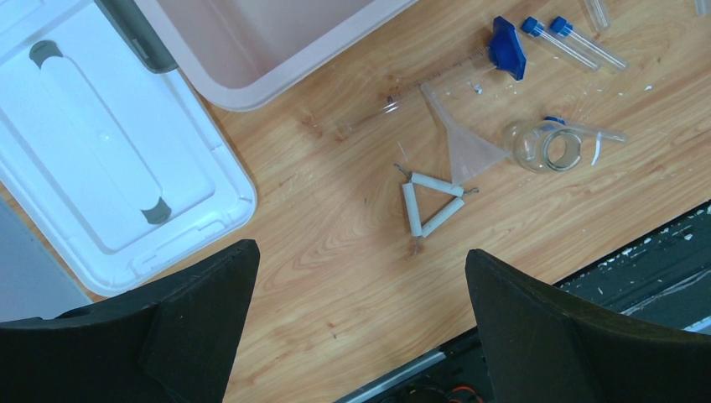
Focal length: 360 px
[INFO] the spot at (x=687, y=41) camera distance: 0.339 m
[INFO] the spot at (x=104, y=202) camera distance: 0.382 m
[INFO] the spot at (x=70, y=252)/the spot at (x=586, y=364) closer to camera: the spot at (x=586, y=364)
[INFO] the spot at (x=105, y=50) depth: 0.350 m
[INFO] measured depth of the spot at (x=162, y=211): 0.383 m
